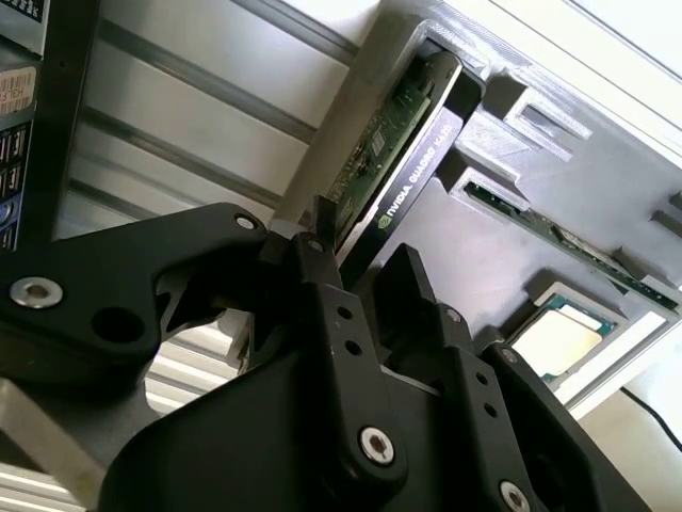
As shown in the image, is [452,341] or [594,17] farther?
[594,17]

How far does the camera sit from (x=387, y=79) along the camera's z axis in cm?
14.9

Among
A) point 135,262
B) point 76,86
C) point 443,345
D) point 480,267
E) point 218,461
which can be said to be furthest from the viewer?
point 480,267

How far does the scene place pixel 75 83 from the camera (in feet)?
0.55

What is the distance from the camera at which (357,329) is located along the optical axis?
0.282 feet

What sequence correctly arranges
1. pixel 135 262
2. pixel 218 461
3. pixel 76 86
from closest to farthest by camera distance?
pixel 218 461, pixel 135 262, pixel 76 86

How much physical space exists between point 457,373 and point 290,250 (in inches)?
2.05

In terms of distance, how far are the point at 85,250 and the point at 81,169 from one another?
16.0 centimetres

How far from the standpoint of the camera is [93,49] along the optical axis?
17.6cm

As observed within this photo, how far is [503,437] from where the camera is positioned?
78 mm

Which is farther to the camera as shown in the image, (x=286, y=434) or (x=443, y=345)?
(x=443, y=345)

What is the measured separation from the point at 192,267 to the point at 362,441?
0.05 meters

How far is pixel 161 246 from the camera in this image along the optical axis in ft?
0.27

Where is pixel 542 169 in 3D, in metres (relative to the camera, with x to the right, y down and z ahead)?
(0.097, -0.041, 0.199)

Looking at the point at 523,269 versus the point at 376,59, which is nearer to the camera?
the point at 376,59

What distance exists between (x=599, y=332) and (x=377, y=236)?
0.572 feet

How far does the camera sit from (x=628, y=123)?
0.629 ft

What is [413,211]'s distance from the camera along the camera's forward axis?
212mm

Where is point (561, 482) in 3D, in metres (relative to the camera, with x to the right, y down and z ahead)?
(0.043, 0.044, 0.081)

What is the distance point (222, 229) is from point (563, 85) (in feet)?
0.54

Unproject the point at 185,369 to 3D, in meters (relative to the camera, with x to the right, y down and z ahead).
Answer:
(-0.102, 0.076, 0.279)

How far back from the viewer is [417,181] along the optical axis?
126mm

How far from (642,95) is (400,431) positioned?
201 millimetres
